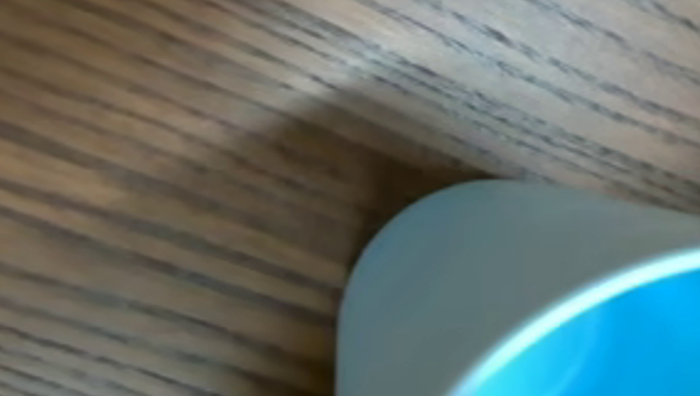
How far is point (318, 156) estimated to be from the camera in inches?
5.84

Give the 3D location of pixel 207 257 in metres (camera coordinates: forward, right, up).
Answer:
(0.150, -0.027, -0.011)

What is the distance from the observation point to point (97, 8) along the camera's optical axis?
5.44 inches

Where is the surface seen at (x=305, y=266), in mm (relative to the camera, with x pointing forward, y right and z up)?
(152, -8, -13)

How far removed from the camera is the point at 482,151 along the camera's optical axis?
5.99 inches

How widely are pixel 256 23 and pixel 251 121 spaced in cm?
1.7

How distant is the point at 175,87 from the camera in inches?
5.61

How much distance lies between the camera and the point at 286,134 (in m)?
0.147

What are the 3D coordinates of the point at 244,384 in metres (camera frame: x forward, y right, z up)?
(0.156, -0.021, -0.037)

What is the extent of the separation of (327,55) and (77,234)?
0.056 metres

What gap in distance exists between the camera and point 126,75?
14.1cm

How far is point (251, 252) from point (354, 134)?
2.9 cm

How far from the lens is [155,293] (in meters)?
0.150

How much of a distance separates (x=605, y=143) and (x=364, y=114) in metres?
0.048

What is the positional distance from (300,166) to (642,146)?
0.220 ft

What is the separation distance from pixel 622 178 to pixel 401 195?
0.044m

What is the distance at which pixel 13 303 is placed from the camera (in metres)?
0.147

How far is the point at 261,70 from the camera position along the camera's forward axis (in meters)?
0.144
